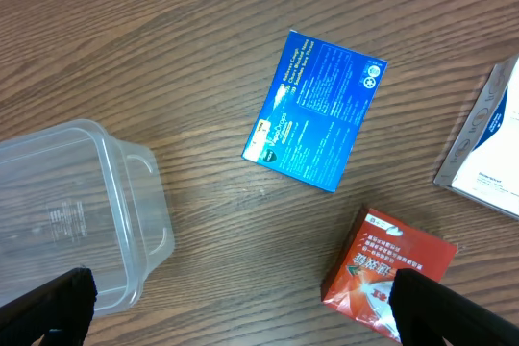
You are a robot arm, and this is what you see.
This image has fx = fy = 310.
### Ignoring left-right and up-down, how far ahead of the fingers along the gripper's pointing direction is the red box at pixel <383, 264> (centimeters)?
11.9

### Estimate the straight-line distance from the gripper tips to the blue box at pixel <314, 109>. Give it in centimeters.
18.8

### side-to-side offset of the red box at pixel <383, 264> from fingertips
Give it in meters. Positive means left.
-0.112

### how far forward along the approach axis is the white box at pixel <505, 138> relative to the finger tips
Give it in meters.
0.140

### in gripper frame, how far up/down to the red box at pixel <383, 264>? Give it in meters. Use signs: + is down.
0.095

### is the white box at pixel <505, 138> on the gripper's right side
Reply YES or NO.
YES

